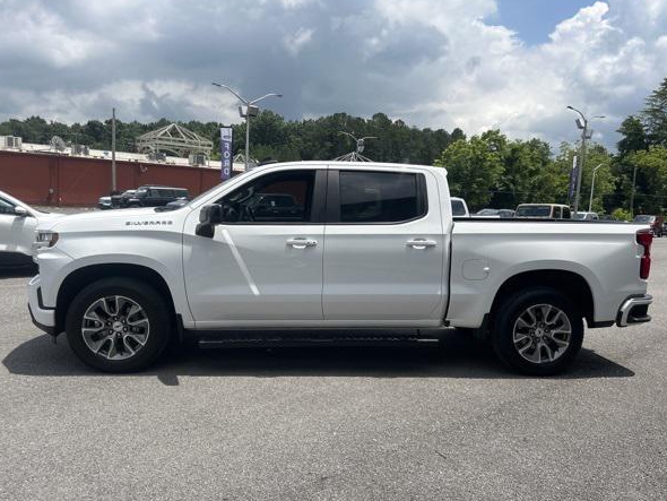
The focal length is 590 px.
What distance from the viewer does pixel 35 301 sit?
208 inches

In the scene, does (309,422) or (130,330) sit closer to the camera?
(309,422)

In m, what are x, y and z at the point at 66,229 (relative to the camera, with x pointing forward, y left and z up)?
(5.26, 2.37, 0.19)

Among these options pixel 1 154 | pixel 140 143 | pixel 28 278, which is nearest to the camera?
pixel 28 278

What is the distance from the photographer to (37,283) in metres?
5.27

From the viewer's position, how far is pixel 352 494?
131 inches

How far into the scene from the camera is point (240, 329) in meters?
5.45

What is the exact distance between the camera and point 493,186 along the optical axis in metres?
70.4

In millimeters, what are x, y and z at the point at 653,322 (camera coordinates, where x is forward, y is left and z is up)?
(8732, -4765, -1076)

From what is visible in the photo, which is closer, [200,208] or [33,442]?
[33,442]

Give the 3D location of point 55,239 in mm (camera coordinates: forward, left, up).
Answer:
(5255, 2459, 100)

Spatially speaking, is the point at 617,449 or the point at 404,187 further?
the point at 404,187

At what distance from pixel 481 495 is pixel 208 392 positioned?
2458 millimetres

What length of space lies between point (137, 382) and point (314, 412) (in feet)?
5.49

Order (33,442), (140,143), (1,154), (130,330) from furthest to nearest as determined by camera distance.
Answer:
(140,143) > (1,154) > (130,330) > (33,442)

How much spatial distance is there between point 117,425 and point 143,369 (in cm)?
121

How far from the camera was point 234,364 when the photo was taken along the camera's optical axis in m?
5.75

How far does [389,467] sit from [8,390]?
3232 millimetres

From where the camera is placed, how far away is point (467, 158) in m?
67.9

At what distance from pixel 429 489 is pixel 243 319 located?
2.50 m

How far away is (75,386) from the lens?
5.01 m

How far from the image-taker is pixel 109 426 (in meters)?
4.17

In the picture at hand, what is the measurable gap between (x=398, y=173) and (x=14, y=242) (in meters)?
7.59
